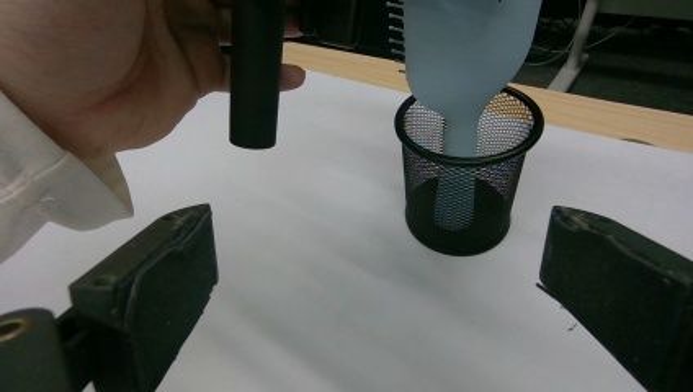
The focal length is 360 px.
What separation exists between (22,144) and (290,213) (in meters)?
0.21

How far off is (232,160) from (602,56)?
5.958ft

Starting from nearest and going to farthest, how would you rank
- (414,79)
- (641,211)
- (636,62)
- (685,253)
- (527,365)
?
(414,79)
(527,365)
(685,253)
(641,211)
(636,62)

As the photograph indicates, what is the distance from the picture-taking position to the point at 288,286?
27.5 centimetres

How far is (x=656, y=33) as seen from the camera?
1.61 m

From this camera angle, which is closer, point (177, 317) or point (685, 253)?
point (177, 317)

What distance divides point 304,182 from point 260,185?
1.82 inches

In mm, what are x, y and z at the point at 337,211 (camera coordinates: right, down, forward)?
(-7, 14, 320)

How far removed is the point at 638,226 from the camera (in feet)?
0.86

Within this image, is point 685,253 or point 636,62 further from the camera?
point 636,62

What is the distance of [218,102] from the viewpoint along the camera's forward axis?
485 millimetres

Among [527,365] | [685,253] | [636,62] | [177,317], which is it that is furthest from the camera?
[636,62]

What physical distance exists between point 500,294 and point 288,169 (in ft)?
0.75

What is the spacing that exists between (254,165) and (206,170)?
0.178 feet

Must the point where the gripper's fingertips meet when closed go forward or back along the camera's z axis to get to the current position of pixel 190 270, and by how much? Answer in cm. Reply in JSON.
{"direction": "back", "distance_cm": 4.3}

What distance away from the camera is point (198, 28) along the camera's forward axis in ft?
0.54

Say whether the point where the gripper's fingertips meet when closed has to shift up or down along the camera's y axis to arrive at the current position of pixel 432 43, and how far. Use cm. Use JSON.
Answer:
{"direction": "up", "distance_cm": 7.9}

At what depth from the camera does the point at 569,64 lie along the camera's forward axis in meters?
1.45

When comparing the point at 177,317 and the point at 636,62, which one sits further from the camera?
the point at 636,62

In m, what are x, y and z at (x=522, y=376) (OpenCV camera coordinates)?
(0.105, 0.108, 0.210)

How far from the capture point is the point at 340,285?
0.27 meters

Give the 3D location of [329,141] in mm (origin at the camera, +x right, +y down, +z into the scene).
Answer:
(-18, -59, 390)

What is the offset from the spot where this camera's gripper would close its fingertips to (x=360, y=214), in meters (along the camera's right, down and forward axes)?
(0.004, 0.010, 0.200)

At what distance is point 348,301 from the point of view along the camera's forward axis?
10.19 inches

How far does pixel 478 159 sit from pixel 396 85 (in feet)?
1.01

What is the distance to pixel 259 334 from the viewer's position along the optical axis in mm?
253

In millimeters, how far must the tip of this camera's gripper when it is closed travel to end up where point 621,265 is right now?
63
